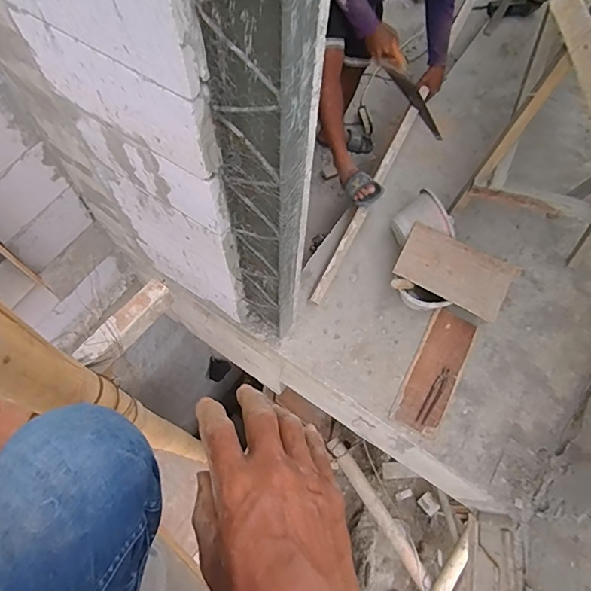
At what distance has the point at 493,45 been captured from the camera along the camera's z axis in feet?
6.880

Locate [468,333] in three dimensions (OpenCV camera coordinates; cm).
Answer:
(60.6, 13.3, 161.5)

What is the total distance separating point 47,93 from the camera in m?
1.007

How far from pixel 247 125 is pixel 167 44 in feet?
0.588

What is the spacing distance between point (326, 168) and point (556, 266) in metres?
1.059

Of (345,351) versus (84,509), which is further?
(345,351)

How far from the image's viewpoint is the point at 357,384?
61.02 inches

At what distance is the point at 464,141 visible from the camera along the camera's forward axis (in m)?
1.940

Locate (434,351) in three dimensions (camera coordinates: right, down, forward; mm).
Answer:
(482, 197, 1591)

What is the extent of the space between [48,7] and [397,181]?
136.3cm

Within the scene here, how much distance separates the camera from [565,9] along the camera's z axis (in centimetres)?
98.9

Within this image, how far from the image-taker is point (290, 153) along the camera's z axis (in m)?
0.777

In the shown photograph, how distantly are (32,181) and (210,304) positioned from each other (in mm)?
672

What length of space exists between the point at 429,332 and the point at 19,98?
1402 millimetres

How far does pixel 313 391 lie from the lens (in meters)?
1.683

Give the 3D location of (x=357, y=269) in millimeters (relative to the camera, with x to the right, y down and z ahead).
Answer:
(232, -97, 1712)

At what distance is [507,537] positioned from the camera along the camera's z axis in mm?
1400

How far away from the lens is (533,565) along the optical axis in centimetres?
128.4

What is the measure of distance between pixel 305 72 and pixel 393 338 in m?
1.120

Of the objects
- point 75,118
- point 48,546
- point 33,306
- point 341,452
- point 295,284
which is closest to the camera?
point 48,546

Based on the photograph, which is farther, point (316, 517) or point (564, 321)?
point (564, 321)

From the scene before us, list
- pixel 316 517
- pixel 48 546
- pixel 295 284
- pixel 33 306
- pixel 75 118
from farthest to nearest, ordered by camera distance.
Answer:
pixel 33 306 → pixel 295 284 → pixel 75 118 → pixel 48 546 → pixel 316 517

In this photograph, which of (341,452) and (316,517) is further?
(341,452)
